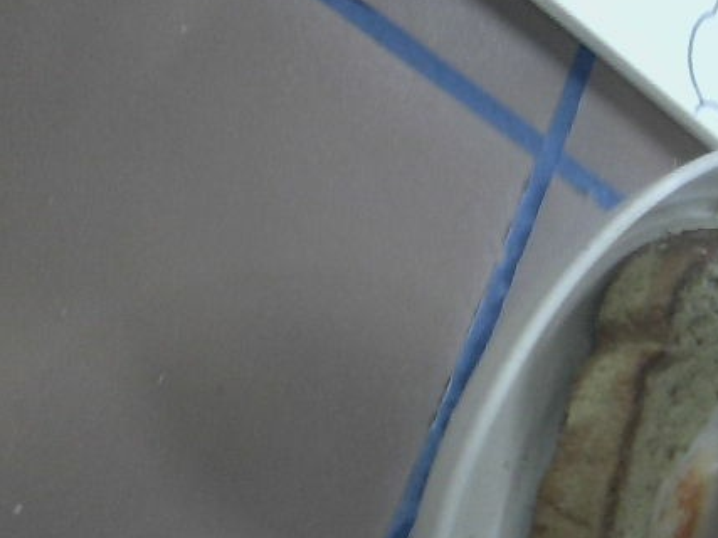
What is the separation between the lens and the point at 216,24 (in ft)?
0.78

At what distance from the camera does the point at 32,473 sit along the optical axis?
0.22 m

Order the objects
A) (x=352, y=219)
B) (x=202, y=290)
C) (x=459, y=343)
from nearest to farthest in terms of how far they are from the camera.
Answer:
1. (x=202, y=290)
2. (x=352, y=219)
3. (x=459, y=343)

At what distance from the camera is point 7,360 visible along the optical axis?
0.706 feet

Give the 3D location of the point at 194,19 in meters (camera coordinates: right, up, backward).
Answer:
(-0.050, 0.076, -0.235)

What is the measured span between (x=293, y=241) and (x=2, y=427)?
10.0cm

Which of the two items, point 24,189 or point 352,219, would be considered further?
point 352,219

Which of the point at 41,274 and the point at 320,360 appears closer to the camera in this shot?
the point at 41,274

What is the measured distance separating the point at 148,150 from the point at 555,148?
153mm

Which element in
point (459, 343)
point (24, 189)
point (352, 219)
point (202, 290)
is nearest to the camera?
point (24, 189)

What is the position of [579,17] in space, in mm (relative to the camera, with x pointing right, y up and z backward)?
(84, 96, -296)

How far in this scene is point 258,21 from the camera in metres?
0.24

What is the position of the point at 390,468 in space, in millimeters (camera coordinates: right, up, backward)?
(11, -68, -270)

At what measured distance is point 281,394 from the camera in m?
0.25

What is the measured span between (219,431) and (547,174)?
0.15 metres

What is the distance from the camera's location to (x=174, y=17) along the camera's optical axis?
0.23m

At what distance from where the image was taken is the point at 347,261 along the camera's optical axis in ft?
0.85

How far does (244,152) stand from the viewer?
0.24 meters

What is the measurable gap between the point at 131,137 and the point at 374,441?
0.416ft

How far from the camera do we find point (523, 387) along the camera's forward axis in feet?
0.61

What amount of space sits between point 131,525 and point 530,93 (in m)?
0.20

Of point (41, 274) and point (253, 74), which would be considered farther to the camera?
point (253, 74)

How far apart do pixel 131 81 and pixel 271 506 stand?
0.14 metres
